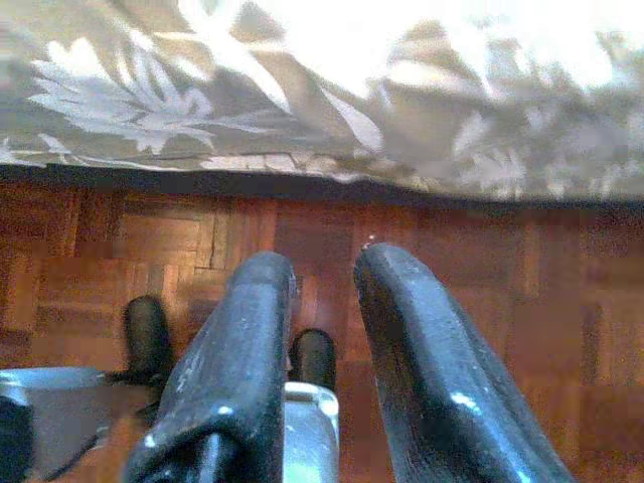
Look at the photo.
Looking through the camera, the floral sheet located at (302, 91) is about 30 centimeters away.
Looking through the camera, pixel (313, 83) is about 29 centimeters away.
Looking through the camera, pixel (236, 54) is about 27 centimeters away.
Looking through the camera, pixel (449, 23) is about 26 centimeters away.
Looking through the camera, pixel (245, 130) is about 36 centimeters away.
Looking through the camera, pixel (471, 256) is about 69 centimeters away.
